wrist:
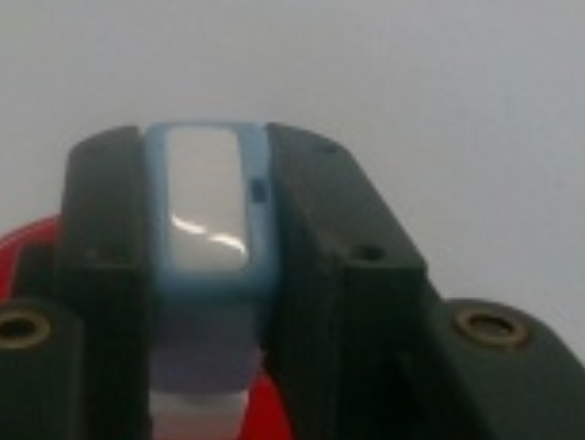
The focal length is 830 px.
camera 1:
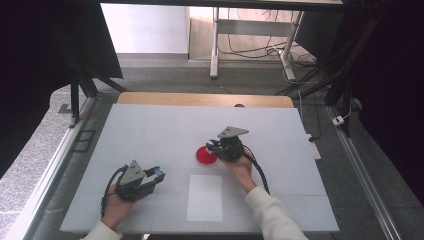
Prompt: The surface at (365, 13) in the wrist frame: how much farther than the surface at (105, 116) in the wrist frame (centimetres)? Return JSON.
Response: {"estimate_cm": 2.9}

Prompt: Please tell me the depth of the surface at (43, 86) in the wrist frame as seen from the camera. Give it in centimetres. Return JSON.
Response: {"estimate_cm": 19.5}

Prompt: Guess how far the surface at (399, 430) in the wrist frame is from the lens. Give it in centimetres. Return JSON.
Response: {"estimate_cm": 8.1}

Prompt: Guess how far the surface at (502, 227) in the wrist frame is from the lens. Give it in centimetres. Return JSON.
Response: {"estimate_cm": 18.6}

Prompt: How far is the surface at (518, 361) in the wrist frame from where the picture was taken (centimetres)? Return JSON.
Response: {"estimate_cm": 7.2}

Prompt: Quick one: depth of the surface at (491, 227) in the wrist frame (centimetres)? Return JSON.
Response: {"estimate_cm": 18.5}

